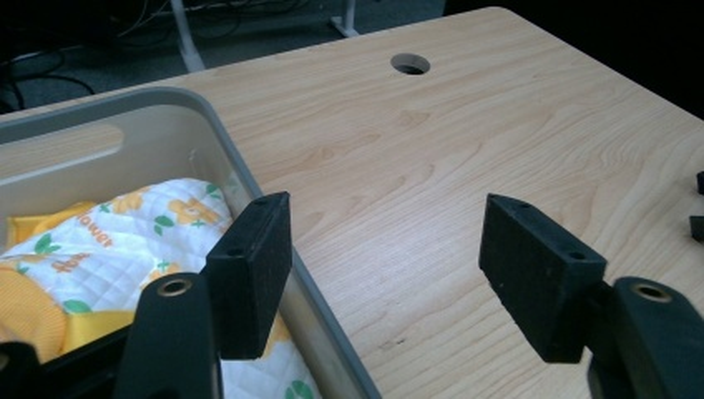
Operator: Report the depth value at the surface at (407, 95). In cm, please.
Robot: 40.0 cm
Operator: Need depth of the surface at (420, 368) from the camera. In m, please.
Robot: 0.223 m
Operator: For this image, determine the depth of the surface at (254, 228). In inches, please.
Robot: 3.2 in
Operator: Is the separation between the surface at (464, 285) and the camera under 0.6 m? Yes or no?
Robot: Yes
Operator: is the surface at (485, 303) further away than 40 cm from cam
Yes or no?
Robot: No
